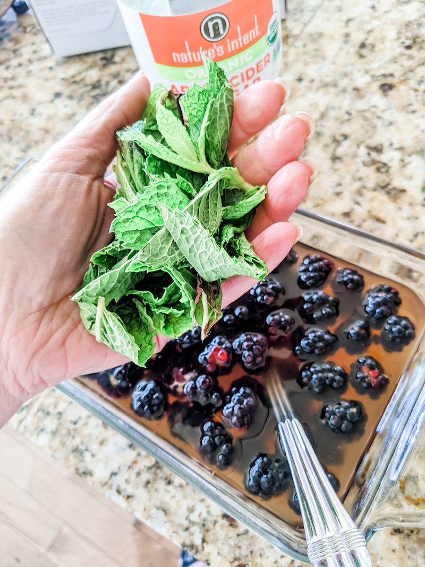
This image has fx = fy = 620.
1. Estimate how far from the lens the green mint leaf at (175, 134) is.
A: 255 mm
B: 140 mm
C: 77 mm
A
